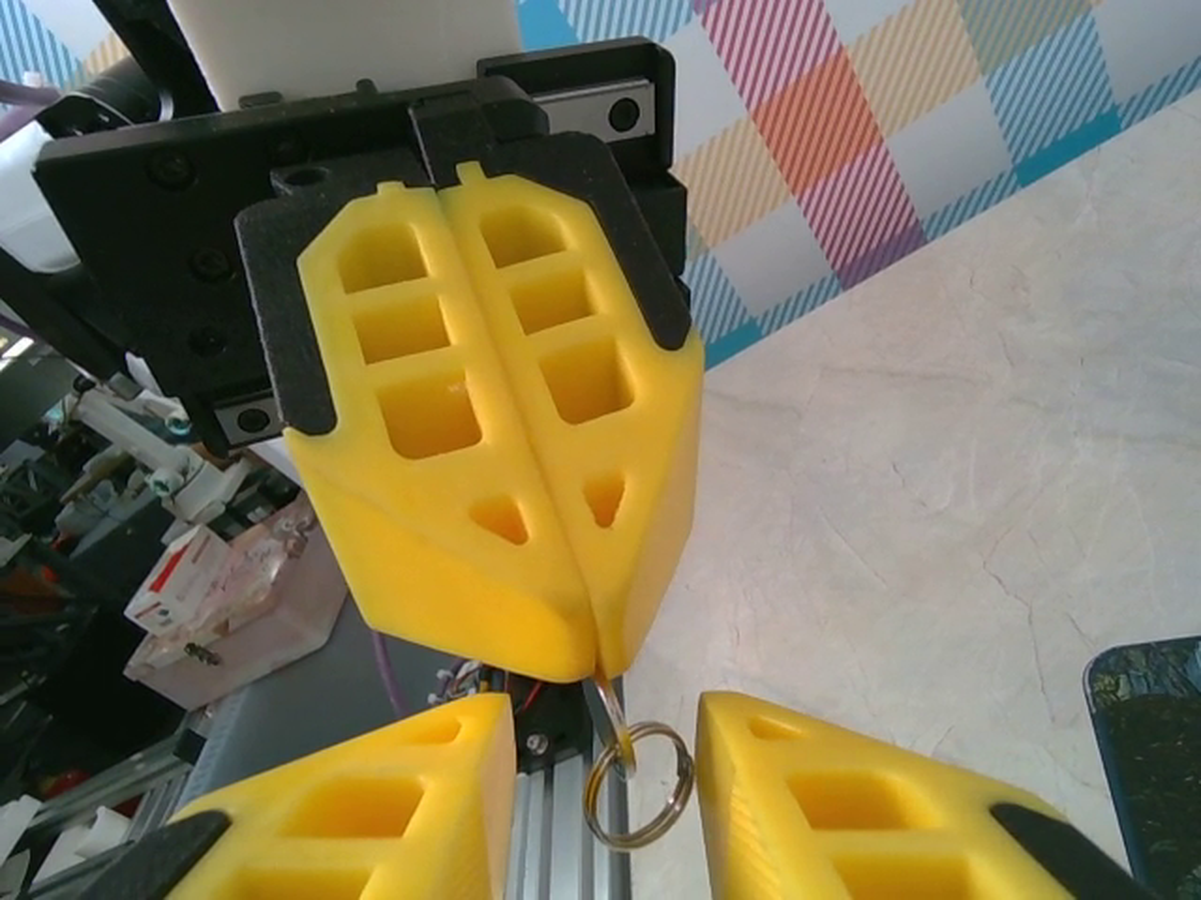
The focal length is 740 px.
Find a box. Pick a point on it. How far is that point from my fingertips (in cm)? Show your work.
Where the fingertips would meet: pixel (603, 730), depth ~ 9.3 cm
Box: pixel (184, 572), depth ~ 87.8 cm
Forward = object depth - fingertip depth = 87.8 - 9.3 = 78.5 cm
Right of the fingertips ~ -48.9 cm
Down from the fingertips ~ 10.9 cm
Straight-line distance = sqrt(forward**2 + right**2 + down**2) = sqrt(78.5**2 + (-48.9)**2 + 10.9**2) = 93.1 cm
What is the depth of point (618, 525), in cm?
8.1
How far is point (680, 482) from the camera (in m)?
0.089
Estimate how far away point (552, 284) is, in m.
0.095
